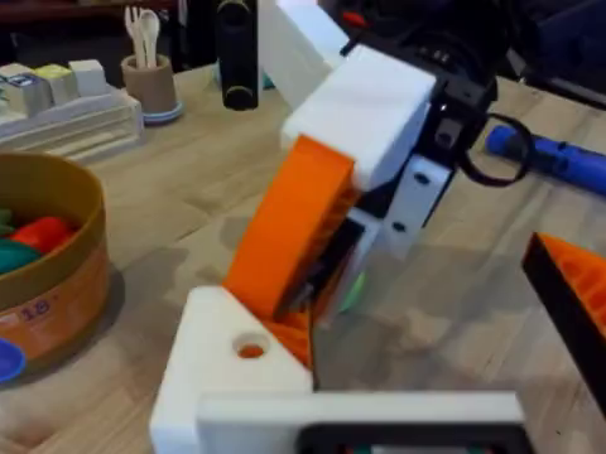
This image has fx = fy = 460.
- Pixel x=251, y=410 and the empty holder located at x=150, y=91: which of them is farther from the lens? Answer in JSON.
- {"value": "empty holder located at x=150, y=91"}
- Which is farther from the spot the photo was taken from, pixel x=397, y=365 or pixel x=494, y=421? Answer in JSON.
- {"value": "pixel x=397, y=365"}
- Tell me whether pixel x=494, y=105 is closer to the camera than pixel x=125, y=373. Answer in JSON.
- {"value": false}
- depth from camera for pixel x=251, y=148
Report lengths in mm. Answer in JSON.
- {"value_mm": 570}
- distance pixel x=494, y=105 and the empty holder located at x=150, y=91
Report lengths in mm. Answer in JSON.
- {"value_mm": 548}
